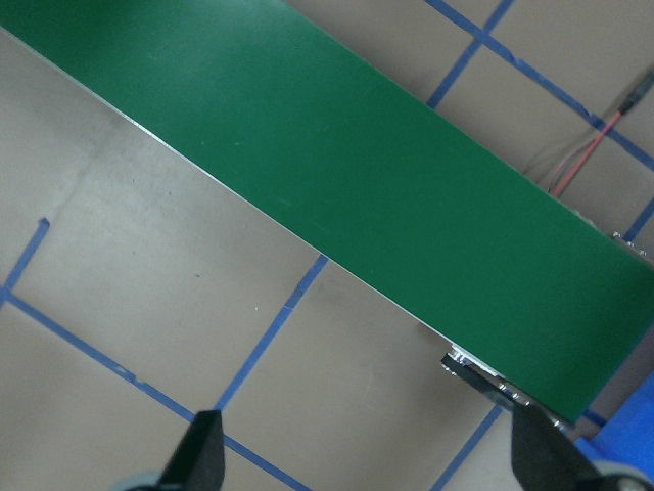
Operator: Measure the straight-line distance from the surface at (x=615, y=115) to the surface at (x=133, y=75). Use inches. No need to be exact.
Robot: 17
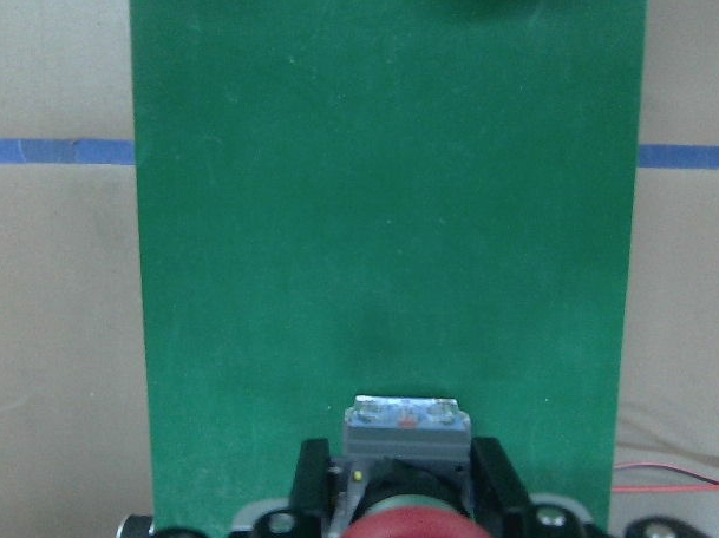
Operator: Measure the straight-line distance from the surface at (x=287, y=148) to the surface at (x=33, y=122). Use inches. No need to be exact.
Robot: 5
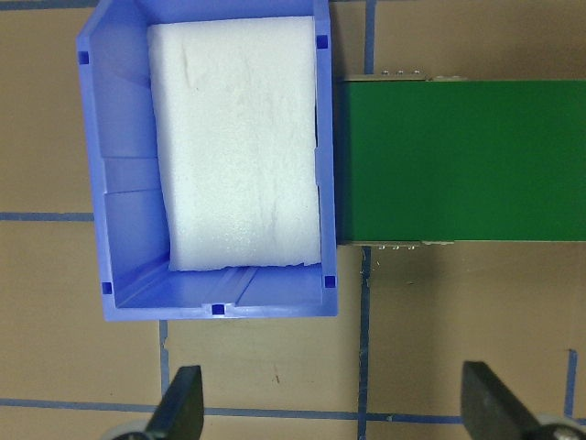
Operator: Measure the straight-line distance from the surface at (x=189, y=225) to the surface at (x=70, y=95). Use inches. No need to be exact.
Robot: 8
